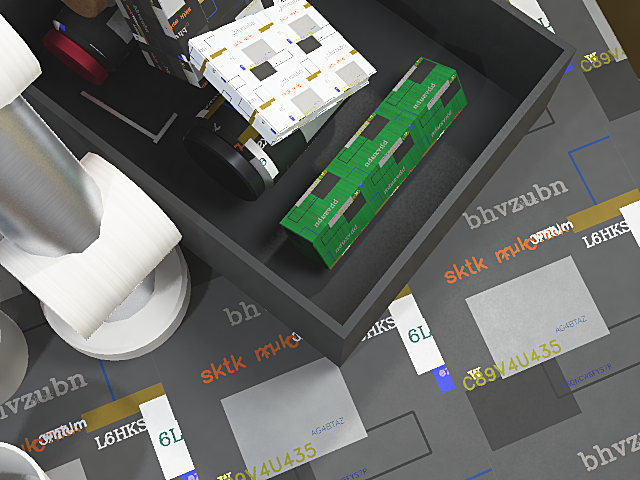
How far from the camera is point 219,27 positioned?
2.602 ft

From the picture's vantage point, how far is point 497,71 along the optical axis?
2.999 feet

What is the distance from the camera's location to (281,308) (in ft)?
2.681

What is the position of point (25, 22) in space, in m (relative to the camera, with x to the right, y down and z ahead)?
(-0.254, -0.188, 0.886)

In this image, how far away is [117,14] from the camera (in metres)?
0.879

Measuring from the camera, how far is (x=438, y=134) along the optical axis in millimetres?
897

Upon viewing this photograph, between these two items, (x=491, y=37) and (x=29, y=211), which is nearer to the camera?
(x=29, y=211)

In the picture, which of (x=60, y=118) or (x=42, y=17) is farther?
(x=42, y=17)

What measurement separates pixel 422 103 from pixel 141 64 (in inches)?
10.35

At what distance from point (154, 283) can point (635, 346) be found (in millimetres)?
407

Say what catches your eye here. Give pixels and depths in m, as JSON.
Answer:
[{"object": "hex key", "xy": [130, 122], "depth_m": 0.914}, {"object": "box", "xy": [374, 162], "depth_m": 0.852}]

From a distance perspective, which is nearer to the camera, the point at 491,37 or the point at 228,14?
the point at 228,14

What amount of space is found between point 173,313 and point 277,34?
240 millimetres

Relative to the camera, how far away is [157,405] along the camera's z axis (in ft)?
2.788

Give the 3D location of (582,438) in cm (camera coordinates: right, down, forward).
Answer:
(21.6, 16.3, 84.5)

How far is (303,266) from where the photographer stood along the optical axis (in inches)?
34.75

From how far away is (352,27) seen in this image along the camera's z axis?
3.117 feet

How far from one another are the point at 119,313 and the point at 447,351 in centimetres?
27.4
